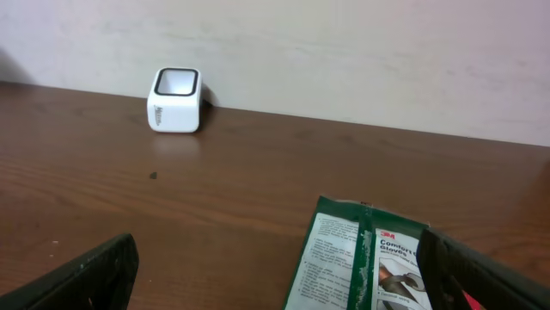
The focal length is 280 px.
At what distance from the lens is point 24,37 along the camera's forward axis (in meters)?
0.591

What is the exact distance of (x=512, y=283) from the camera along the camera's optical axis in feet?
0.201

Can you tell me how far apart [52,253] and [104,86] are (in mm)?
464

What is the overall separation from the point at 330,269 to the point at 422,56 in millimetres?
448

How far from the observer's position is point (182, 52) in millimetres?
568

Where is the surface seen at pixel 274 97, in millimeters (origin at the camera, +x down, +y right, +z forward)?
(-120, 4, 597)

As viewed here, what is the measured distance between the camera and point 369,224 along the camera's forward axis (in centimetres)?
33.0

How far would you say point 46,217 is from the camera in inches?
12.41

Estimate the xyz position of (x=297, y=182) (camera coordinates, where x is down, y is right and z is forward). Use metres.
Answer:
(0.042, 0.037, 0.411)

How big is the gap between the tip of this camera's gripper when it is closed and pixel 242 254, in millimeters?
215

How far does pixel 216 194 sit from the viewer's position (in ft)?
1.226

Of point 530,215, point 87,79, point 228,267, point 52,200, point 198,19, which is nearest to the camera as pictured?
point 228,267

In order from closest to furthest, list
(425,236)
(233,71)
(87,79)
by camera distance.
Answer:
(425,236), (233,71), (87,79)

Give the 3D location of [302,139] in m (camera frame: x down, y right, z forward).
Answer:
(-0.028, 0.056, 0.527)

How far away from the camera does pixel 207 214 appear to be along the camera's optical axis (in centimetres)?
33.9

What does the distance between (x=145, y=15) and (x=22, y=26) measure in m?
0.279

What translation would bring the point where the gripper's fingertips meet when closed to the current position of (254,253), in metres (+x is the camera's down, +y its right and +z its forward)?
(0.071, -0.019, 0.202)

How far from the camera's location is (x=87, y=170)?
1.292ft

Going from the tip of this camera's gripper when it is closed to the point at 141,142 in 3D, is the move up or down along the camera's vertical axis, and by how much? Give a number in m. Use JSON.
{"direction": "up", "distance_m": 0.054}

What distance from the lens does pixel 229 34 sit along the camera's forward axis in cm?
53.8

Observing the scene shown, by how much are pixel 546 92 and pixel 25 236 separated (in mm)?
848

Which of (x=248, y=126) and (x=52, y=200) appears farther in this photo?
(x=248, y=126)

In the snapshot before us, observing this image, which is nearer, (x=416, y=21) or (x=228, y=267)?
(x=228, y=267)

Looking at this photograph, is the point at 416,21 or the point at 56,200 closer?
the point at 56,200

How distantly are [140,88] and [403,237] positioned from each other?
592mm

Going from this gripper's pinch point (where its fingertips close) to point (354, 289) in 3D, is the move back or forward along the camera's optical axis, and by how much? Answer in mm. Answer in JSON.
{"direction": "forward", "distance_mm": 157}

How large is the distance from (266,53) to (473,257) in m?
0.531
